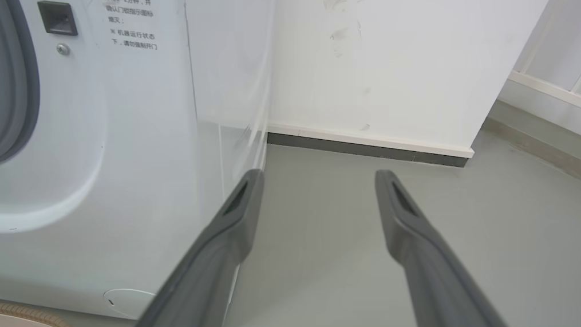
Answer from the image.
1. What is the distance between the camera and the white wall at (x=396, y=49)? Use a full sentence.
From where the picture was taken, the white wall at (x=396, y=49) is about 29.7 inches away.
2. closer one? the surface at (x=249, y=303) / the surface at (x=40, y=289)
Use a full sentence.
The surface at (x=249, y=303) and the surface at (x=40, y=289) differ in depth, and the closer of them is the surface at (x=40, y=289).
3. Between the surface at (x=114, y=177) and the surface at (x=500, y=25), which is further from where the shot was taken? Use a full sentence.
Seen from the camera, of the surface at (x=500, y=25) and the surface at (x=114, y=177) the further one is the surface at (x=500, y=25).
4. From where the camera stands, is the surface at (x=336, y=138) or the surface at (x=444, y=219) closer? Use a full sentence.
Looking at the surface at (x=336, y=138) and the surface at (x=444, y=219), the camera sits closer to the surface at (x=444, y=219).
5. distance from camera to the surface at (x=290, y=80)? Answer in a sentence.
The distance from the camera to the surface at (x=290, y=80) comes out to 33.1 inches.
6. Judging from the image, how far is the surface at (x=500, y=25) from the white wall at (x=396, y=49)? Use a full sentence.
Between the surface at (x=500, y=25) and the white wall at (x=396, y=49), the distance is 10.9 inches.
